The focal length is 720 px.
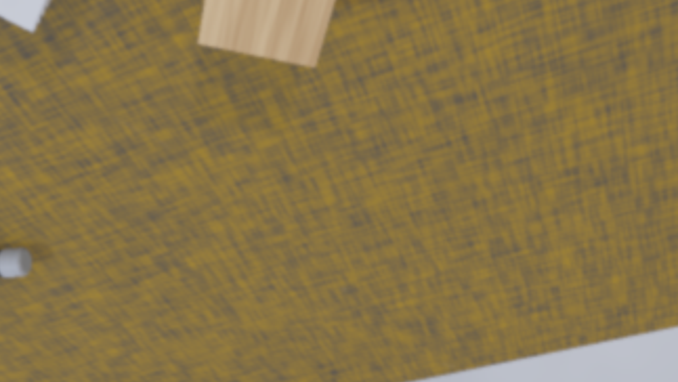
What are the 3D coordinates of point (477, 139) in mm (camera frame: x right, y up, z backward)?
(53, 20, -282)

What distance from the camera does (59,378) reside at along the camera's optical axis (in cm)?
38.6

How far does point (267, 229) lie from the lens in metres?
0.312

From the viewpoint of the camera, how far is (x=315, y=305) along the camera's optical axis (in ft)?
1.141

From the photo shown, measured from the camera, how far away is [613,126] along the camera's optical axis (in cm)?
28.0

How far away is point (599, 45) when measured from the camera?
0.840ft

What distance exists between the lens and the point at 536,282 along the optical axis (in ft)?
1.116

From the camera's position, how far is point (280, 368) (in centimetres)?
38.3

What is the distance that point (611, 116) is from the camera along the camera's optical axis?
27.7cm

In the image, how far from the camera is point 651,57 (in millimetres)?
260
